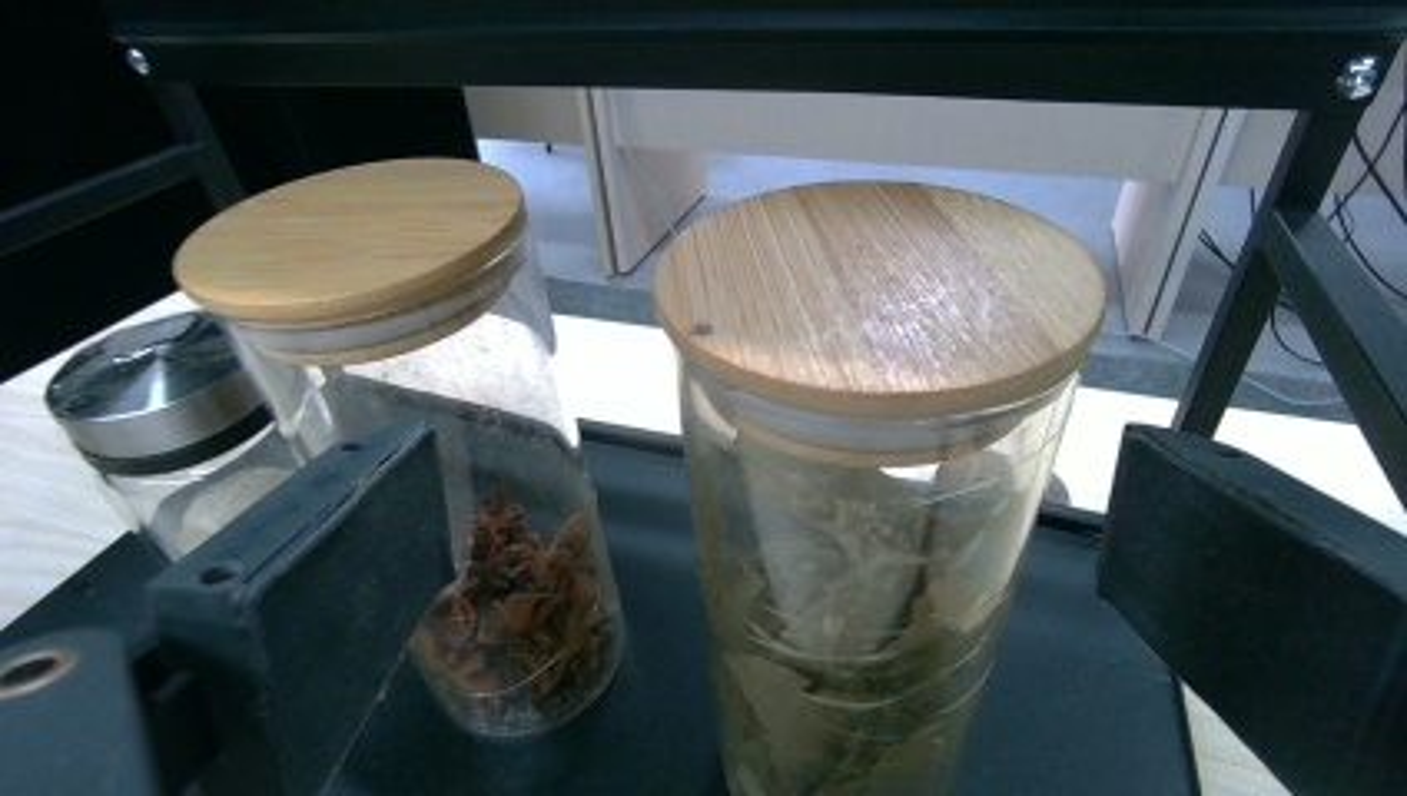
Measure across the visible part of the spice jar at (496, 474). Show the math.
Real size ≈ 16.4 cm
Edge pixels: (312, 176), (615, 667)
Apparent size = √((615 − 312)² + (667 − 176)²) = 577 px
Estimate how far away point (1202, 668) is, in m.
0.079
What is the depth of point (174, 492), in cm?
20.0
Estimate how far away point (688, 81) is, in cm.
21.6
